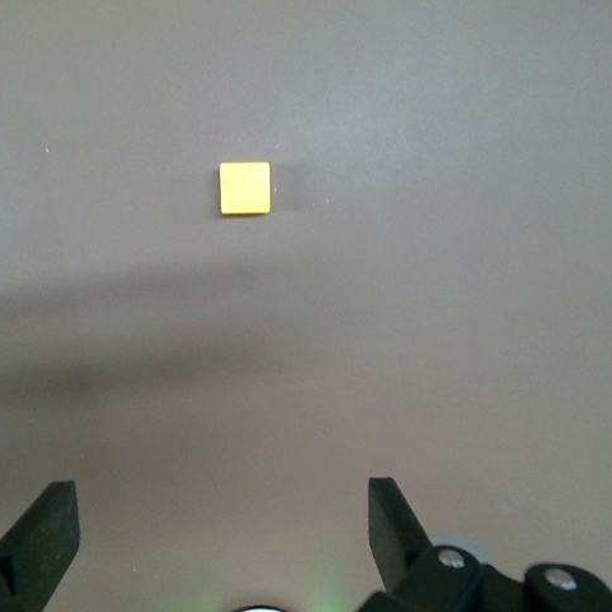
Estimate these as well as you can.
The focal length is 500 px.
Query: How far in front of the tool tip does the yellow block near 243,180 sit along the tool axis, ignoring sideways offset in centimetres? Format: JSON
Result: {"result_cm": 36.0}
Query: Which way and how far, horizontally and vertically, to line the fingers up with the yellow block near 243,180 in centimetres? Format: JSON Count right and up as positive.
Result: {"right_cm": 0.1, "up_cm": 14.8}
